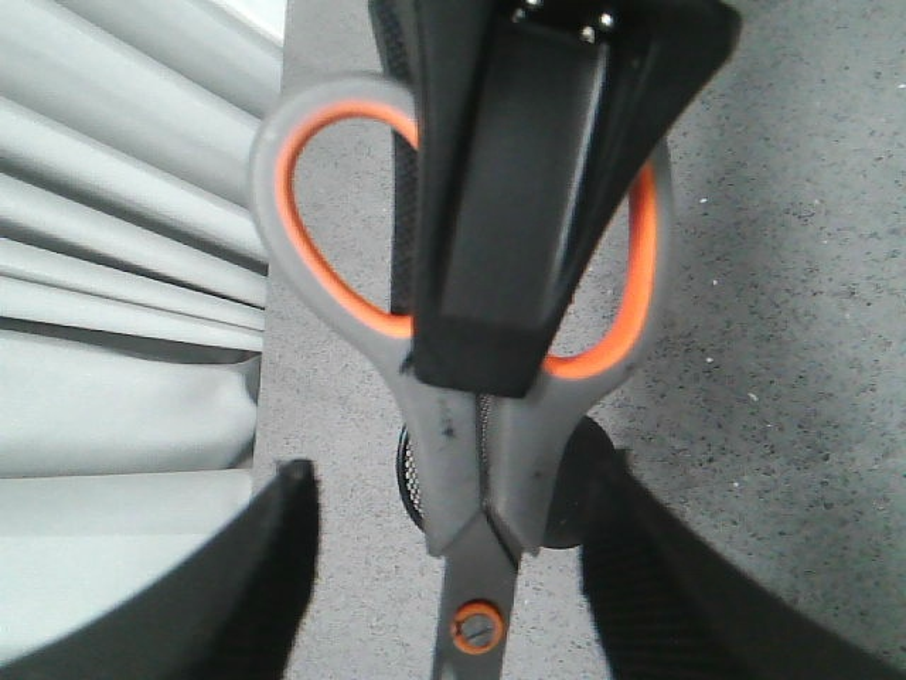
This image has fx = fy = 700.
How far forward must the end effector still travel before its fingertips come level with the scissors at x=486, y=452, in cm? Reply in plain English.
Ignoring sideways offset, the scissors at x=486, y=452 is ahead of the fingertips along the approach axis by 0.8 centimeters.
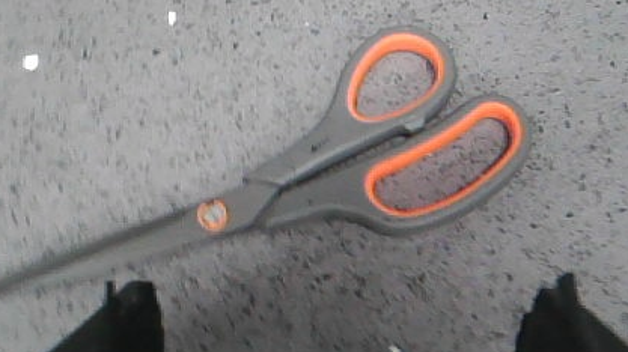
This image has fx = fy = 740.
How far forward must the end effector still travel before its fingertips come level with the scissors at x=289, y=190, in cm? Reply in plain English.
Ignoring sideways offset, the scissors at x=289, y=190 is ahead of the fingertips along the approach axis by 14.4 centimeters.
